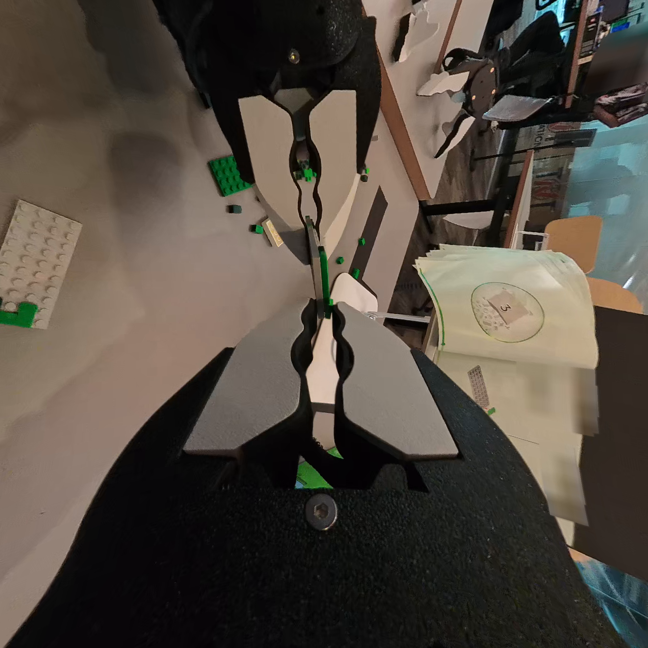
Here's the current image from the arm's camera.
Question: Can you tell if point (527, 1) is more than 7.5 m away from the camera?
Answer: No

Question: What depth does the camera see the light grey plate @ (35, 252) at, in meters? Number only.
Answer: 0.185

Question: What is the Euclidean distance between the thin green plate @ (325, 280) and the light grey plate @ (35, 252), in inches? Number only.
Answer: 8.1

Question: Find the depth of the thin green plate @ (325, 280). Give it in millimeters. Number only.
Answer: 127

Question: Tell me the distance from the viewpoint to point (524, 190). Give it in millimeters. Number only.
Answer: 1636

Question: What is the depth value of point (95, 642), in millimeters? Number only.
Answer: 36

